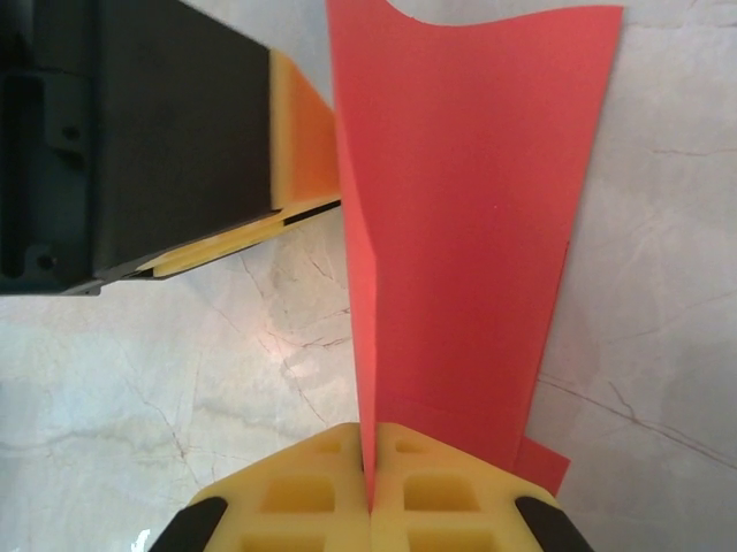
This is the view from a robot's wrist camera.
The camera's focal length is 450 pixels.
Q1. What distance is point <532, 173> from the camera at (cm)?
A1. Roughly 11 cm from the viewpoint.

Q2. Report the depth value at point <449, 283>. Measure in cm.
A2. 11 cm from the camera.

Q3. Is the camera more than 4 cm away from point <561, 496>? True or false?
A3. true

